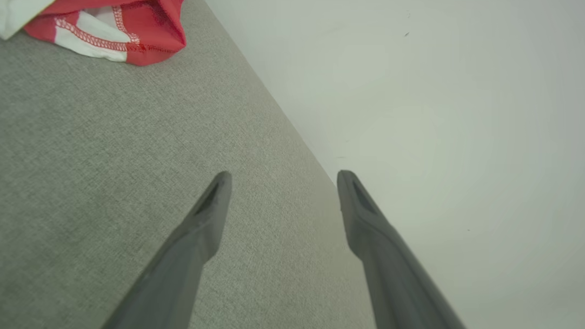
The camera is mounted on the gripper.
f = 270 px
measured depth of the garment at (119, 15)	19.3 cm
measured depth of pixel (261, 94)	39.2 cm
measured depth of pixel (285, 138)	39.1 cm
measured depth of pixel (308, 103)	61.2 cm
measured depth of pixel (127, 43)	18.7 cm
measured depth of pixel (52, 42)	15.3 cm
